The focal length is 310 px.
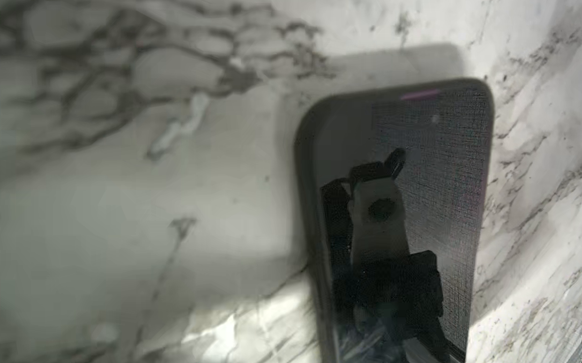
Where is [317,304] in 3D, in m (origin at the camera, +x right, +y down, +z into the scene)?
(0.009, 0.038, 0.099)

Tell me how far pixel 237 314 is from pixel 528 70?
154mm

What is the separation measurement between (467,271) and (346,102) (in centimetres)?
8.8

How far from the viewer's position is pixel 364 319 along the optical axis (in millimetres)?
95

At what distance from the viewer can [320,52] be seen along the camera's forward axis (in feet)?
0.266

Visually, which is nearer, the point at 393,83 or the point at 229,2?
the point at 229,2

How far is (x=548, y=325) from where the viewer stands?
26.9cm

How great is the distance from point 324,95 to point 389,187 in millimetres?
30

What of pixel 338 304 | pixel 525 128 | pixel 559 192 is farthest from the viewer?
pixel 559 192

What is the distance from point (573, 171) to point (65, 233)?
0.904 ft

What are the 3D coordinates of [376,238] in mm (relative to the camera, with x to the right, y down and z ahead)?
(26, 16, 91)

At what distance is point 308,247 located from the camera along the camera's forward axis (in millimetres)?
92

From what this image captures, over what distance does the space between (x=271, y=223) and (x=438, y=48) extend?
0.075 metres

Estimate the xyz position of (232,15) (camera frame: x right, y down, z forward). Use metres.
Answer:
(-0.010, -0.030, 0.070)

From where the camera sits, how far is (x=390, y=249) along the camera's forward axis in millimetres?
94

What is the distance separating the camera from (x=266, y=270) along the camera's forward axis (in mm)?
87

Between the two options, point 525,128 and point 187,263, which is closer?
point 187,263

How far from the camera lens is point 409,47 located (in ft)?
0.308

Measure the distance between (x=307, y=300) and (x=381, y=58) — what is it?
7.1cm

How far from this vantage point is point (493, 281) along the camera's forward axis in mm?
168

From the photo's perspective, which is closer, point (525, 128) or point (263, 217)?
point (263, 217)

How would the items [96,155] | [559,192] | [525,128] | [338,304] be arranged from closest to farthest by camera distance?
[96,155], [338,304], [525,128], [559,192]

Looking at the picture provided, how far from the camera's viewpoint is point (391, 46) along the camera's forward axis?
0.298 feet
